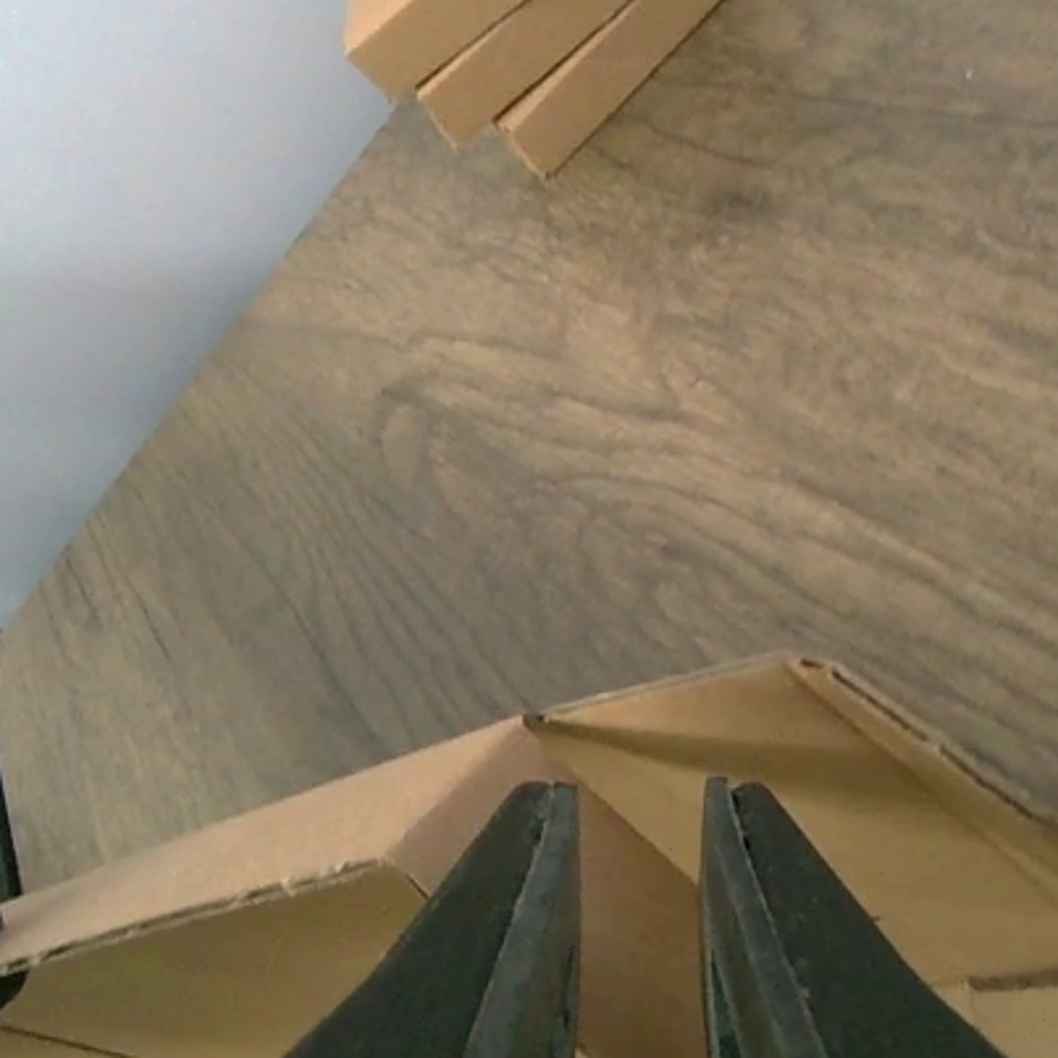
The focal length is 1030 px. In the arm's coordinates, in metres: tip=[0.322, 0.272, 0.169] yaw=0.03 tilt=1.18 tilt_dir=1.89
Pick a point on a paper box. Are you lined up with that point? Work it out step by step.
Paper box: pixel (479, 85)
Where the gripper would land if lowered straight down: (1050, 1031)
Offset right in the image ≈ -0.147 m
Offset up in the image ≈ 0.380 m
Image right, in the arm's axes = (cos(yaw), sin(yaw)) = (cos(0.03), sin(0.03)) = (1.000, 0.030)
Image up, in the arm's axes = (-sin(yaw), cos(yaw)) = (-0.030, 1.000)
Move = offset right * image right + offset up * image up = -0.147 * (1.000, 0.030) + 0.380 * (-0.030, 1.000) = (-0.158, 0.376) m
Goal = tip + move = (0.322, 0.272) + (-0.158, 0.376) = (0.164, 0.648) m
Length of the move = sqrt((-0.158)^2 + 0.376^2) = 0.408 m
Lined up (within 0.02 m)? 0.408 >= 0.02, so no
